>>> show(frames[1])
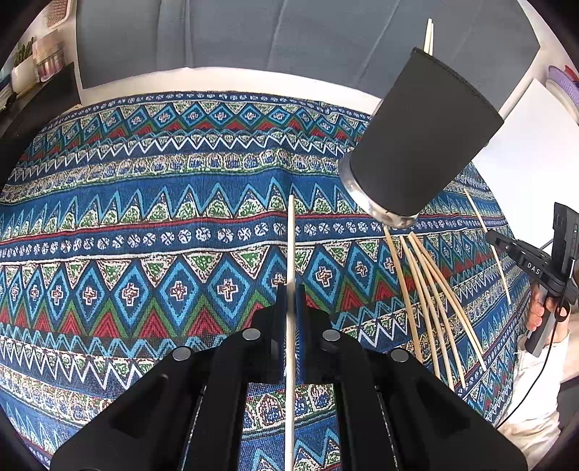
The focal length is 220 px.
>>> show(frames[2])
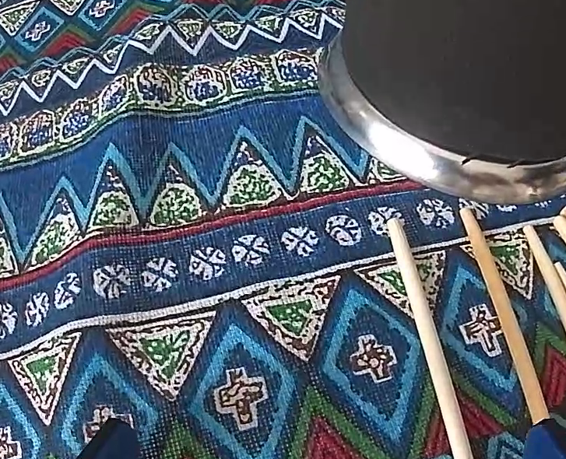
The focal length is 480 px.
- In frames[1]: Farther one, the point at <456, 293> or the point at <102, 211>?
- The point at <456, 293>.
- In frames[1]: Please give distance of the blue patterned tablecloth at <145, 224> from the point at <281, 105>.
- 238 millimetres.
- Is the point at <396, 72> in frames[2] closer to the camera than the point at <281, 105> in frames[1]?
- Yep.
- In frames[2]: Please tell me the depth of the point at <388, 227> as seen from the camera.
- 146 millimetres.
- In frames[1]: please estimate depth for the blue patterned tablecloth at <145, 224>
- 148 millimetres.
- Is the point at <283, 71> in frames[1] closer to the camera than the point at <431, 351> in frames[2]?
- Nope.
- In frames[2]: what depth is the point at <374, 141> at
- 163 millimetres.
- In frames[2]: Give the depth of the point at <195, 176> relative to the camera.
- 160 millimetres.
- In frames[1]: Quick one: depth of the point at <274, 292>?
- 152 millimetres.
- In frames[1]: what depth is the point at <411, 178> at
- 176 millimetres.
